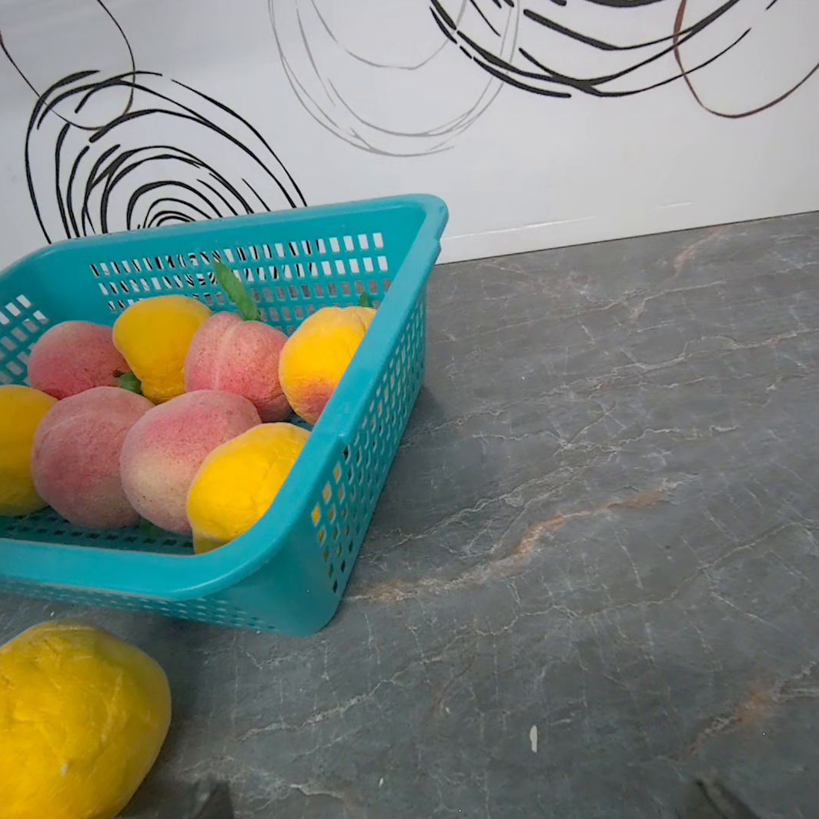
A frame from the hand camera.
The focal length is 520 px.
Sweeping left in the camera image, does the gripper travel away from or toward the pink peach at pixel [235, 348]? toward
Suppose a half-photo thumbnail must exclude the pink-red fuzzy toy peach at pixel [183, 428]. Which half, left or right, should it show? right
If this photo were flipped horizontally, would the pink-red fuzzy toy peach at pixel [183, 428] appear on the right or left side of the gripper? right
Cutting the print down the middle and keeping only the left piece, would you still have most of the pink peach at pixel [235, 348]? yes
